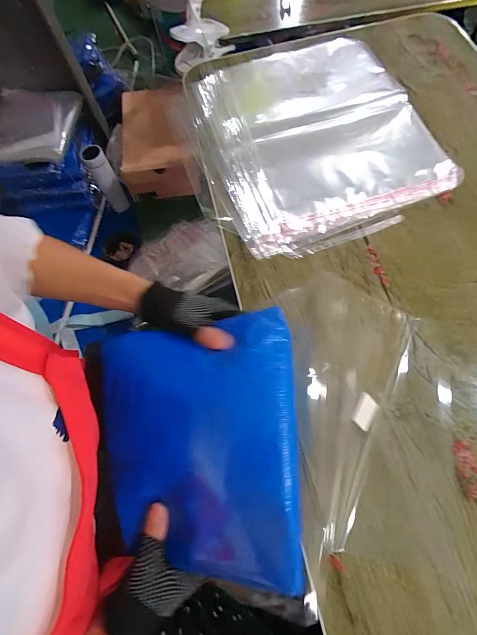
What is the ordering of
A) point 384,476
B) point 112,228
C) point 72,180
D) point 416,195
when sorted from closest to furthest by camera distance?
point 384,476, point 416,195, point 72,180, point 112,228

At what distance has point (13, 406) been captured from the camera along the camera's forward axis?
0.23 m

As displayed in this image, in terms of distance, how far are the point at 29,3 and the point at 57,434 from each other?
3.929 feet

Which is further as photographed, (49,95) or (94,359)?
(49,95)

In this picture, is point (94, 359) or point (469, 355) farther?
point (469, 355)

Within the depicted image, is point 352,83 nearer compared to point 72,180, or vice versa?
point 352,83

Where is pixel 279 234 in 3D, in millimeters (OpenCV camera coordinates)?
(65, -133, 533)

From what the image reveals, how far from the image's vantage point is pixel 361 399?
410 mm

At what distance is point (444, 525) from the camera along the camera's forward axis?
37.6cm

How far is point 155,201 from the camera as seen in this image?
3.908 feet

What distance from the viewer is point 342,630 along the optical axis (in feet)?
1.15

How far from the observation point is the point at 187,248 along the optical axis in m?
1.10

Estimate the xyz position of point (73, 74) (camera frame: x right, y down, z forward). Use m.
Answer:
(-0.525, -0.776, 1.059)

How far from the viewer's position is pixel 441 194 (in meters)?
0.55

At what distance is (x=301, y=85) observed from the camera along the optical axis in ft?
2.21

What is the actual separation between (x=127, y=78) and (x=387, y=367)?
1.38 metres

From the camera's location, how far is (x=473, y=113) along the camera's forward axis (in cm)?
61.5

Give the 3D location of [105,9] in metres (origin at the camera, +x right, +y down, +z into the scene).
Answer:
(-0.671, -1.553, 1.677)

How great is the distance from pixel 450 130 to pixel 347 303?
41.9 centimetres

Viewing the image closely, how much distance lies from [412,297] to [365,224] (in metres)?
0.14

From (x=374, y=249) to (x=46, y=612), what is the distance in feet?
1.78

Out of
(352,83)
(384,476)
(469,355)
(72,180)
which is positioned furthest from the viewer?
(72,180)

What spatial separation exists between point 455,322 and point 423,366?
85mm
